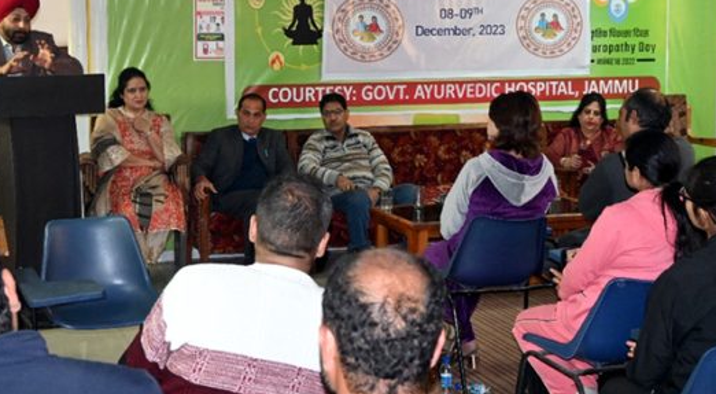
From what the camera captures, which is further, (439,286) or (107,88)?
(107,88)

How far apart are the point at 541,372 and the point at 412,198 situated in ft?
9.88

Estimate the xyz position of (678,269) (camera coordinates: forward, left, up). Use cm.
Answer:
(333, -86, -20)

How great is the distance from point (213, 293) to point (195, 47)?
5.47 meters

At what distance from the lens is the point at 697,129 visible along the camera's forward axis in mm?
9069

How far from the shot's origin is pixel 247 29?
7.99 m

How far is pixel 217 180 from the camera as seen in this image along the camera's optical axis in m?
7.50

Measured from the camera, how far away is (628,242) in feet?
13.6

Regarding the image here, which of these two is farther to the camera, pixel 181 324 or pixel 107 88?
pixel 107 88

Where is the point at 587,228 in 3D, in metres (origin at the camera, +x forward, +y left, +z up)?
(6.15, -1.14, -0.16)

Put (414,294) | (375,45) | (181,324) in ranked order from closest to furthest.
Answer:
(414,294) → (181,324) → (375,45)

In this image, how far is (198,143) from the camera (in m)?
7.81

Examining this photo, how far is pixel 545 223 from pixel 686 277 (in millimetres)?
1974

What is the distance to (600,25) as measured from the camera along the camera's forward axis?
871 centimetres

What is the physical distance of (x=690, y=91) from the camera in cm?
901

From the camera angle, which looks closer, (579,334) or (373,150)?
(579,334)

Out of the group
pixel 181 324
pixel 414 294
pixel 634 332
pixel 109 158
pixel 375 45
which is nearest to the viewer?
pixel 414 294

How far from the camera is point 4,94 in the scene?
5.35 metres

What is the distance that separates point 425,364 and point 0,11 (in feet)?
16.0

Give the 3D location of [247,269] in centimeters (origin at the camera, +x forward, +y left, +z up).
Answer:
(273, 24, -16)

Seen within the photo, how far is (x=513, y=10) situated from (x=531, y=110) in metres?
3.51

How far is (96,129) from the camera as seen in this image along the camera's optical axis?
7152 millimetres

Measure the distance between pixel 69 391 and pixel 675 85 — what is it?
7.52 metres
